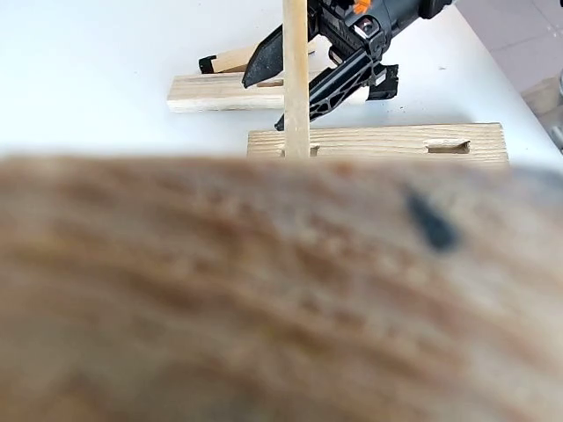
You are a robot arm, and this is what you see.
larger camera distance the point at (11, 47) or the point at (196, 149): the point at (11, 47)
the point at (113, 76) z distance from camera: 30.2 centimetres
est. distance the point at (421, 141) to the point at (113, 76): 33.7 centimetres
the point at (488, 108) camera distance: 26.8 centimetres
